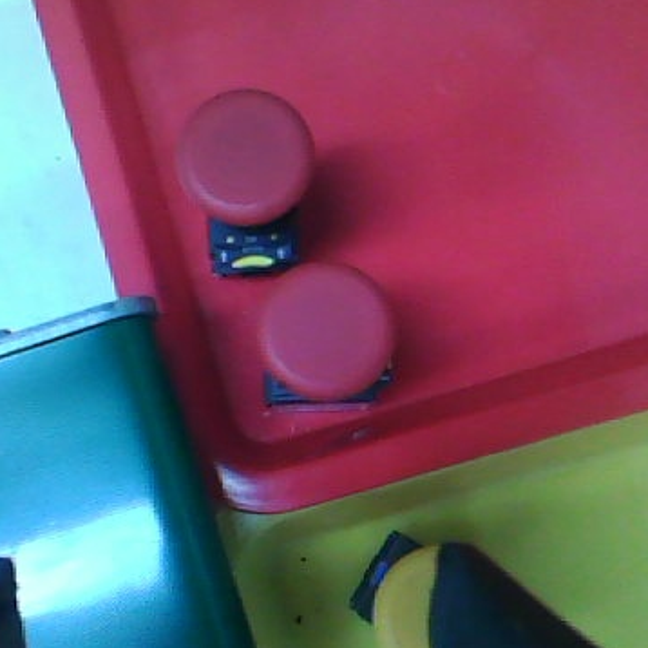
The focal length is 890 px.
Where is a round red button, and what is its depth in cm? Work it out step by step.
Location: (247, 143)
Opposite edges: (178, 158), (312, 158)
Size in the image = 312 − 178 = 134 px
Physical size ≈ 3.7 cm
Distance = focal length × physical size ÷ size in the image = 890 × 3.7 ÷ 134 = 24.6 cm
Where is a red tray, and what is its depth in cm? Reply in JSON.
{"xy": [563, 149], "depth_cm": 31.7}
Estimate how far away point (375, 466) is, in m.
0.28
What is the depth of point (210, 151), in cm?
24.5
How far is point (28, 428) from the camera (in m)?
0.25
